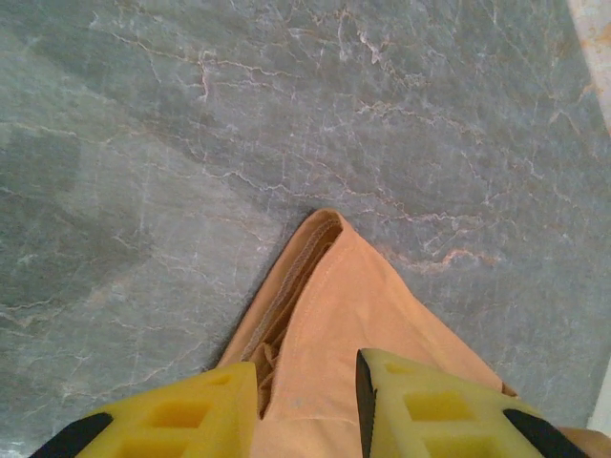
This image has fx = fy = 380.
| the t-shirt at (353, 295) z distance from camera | 0.230m |
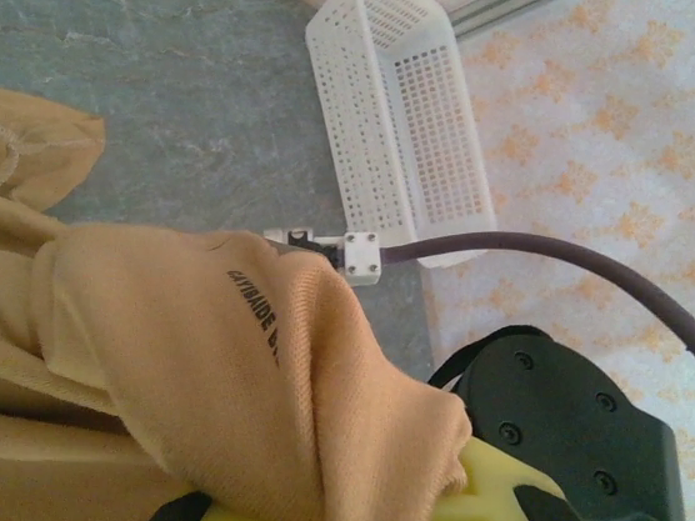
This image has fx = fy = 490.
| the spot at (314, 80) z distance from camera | 0.584m |
